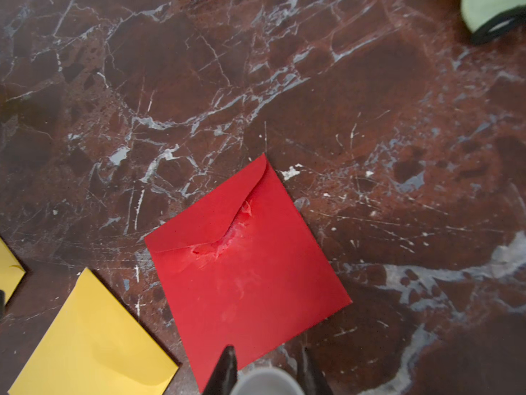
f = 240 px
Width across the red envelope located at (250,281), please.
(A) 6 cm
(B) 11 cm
B
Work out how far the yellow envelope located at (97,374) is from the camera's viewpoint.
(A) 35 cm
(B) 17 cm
B
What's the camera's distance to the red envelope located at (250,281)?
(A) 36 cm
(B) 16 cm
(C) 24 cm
B
